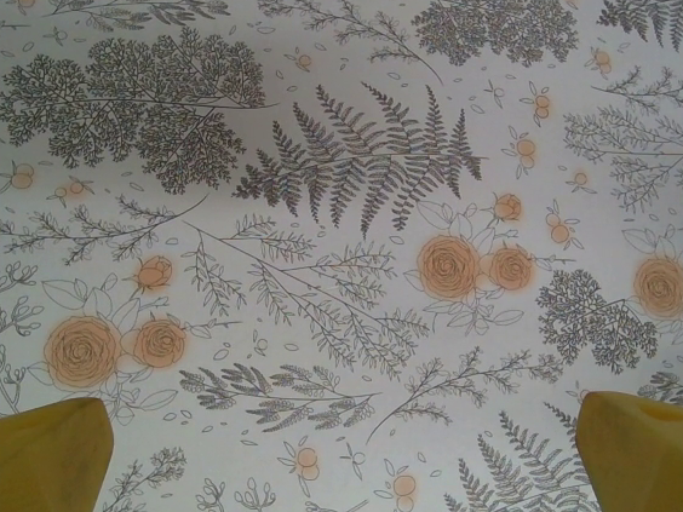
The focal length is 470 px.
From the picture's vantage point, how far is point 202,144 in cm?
28.4

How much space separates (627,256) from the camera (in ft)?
1.029

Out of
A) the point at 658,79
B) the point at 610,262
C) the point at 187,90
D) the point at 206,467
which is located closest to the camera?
the point at 206,467

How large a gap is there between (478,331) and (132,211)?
21.9 cm

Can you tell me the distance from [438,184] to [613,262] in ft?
0.418

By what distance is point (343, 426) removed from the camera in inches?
10.68

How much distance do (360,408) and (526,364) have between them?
106 millimetres

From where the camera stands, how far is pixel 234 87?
292 mm

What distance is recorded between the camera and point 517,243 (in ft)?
0.996

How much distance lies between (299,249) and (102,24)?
18.7 centimetres

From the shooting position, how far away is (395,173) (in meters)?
0.299

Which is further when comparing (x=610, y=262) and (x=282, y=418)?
(x=610, y=262)

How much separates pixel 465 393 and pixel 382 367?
5.3cm

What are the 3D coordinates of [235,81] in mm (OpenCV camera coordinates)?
(-67, -110, 293)

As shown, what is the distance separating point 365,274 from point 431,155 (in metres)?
0.089

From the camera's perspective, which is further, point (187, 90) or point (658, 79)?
point (658, 79)

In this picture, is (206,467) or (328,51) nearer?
(206,467)

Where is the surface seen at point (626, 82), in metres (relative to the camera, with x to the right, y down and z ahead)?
(0.204, -0.124, 0.334)

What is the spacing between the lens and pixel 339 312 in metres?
0.281

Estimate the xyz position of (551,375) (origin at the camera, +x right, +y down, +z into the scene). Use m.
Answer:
(0.130, 0.074, 0.294)

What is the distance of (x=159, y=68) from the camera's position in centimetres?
28.7

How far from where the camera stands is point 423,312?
288 millimetres

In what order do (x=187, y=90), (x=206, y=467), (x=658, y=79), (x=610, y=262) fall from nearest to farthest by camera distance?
(x=206, y=467)
(x=187, y=90)
(x=610, y=262)
(x=658, y=79)
